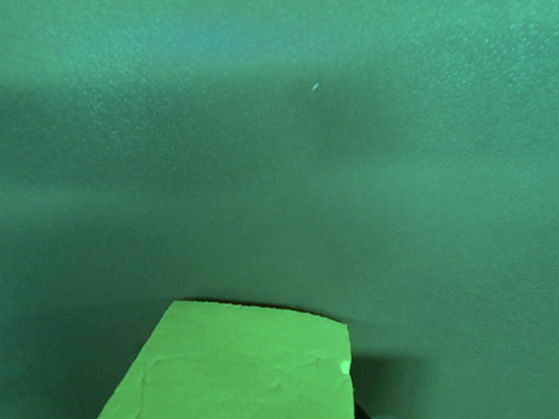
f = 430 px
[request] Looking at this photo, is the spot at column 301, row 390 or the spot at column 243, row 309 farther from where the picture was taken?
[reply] Farther: the spot at column 243, row 309
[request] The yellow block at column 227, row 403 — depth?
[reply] Roughly 10.5 centimetres from the viewpoint.
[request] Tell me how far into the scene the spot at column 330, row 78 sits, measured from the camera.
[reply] That's 12.2 centimetres.
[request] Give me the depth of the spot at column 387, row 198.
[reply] Somewhere near 12.9 centimetres.
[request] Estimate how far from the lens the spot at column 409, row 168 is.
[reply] It's roughly 12.6 centimetres from the lens.
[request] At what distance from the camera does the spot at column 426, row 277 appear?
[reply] 13.4 centimetres, roughly.
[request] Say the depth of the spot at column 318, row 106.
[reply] Estimated at 12.5 centimetres.
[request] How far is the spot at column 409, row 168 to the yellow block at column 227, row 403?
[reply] Looks like 8.2 centimetres.
